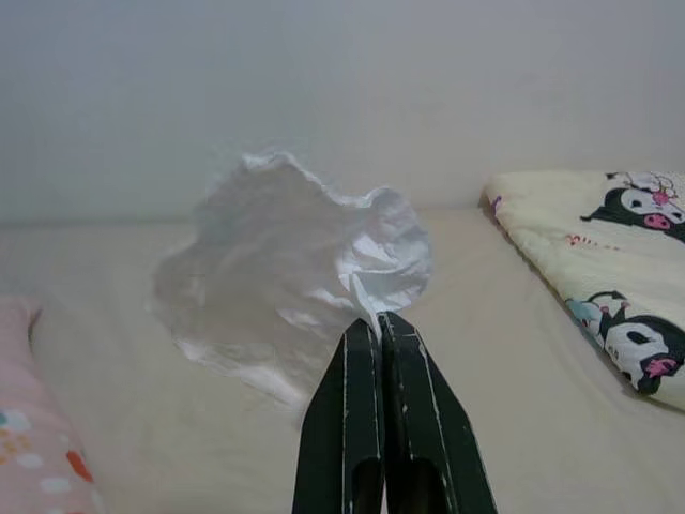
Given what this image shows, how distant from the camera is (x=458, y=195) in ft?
3.149

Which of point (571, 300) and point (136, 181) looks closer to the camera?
point (571, 300)

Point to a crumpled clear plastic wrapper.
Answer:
(288, 273)

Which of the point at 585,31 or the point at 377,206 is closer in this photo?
the point at 377,206

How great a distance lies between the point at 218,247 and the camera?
0.126 m

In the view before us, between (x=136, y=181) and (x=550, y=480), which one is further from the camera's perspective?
(x=136, y=181)

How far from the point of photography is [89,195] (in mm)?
834

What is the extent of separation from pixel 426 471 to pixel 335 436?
1.5 cm

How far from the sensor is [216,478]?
0.448 meters

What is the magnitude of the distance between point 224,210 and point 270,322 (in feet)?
0.121

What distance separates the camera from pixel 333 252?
119 mm

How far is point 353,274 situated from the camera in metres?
0.116

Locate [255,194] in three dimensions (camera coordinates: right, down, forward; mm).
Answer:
(-24, -16, 114)

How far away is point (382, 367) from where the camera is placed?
0.090 meters

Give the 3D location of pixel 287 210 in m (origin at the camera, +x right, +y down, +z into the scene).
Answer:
(-0.016, -0.012, 0.115)

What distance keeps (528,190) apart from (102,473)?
854 mm

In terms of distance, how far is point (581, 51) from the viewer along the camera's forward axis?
0.843 metres

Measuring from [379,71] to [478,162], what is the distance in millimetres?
284
